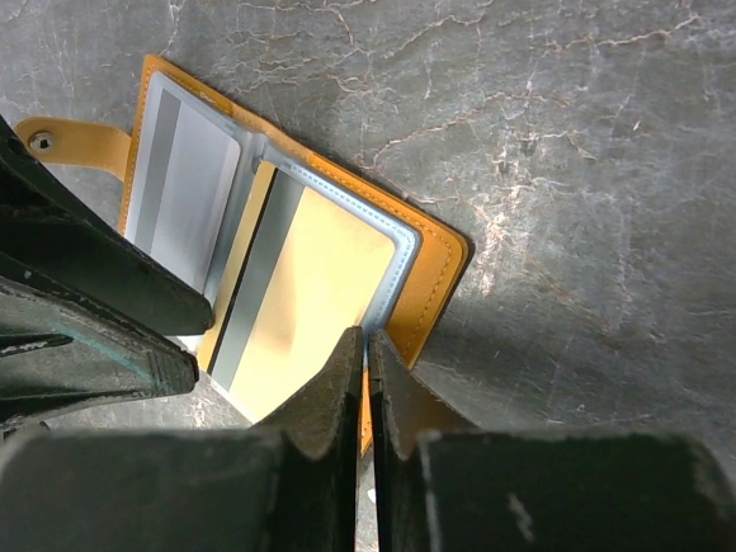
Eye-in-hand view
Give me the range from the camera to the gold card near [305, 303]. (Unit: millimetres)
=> 162
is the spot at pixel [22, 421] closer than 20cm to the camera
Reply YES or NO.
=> YES
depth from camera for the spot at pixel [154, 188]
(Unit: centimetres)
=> 20.0
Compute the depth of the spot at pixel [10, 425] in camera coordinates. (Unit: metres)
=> 0.138
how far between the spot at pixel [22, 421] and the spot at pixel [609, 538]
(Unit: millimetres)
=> 159
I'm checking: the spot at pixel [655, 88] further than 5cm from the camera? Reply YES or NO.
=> YES
